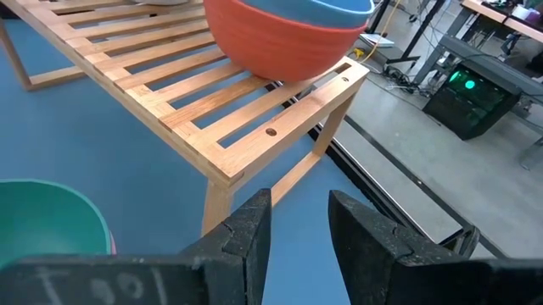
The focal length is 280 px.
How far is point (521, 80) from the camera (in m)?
2.103
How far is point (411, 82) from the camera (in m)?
2.894
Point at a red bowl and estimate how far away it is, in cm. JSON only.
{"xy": [280, 38], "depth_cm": 20.6}
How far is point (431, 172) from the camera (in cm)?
200.5
